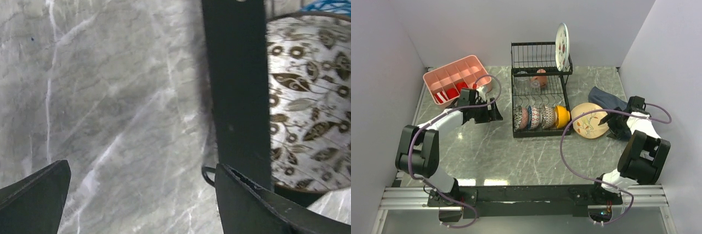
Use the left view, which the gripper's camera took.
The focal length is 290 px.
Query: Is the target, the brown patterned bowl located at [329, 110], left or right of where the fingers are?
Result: right
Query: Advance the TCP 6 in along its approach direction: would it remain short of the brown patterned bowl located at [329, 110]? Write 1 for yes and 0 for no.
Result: 0
